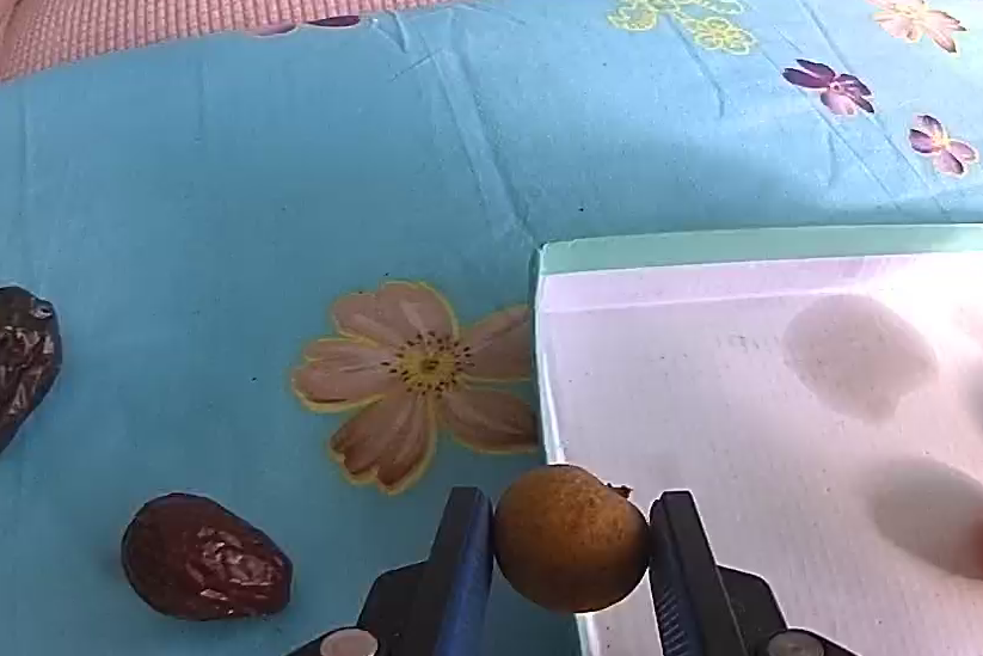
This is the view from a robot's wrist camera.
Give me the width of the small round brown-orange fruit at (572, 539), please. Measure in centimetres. Close to 2.5 cm.
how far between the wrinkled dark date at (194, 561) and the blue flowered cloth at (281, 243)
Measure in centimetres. Somewhere around 12.7 cm.
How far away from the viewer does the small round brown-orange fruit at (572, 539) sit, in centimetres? 10.8 cm or so.
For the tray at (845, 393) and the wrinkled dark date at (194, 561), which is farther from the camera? That would be the tray.
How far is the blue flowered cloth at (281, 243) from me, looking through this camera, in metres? 0.247 m, roughly.
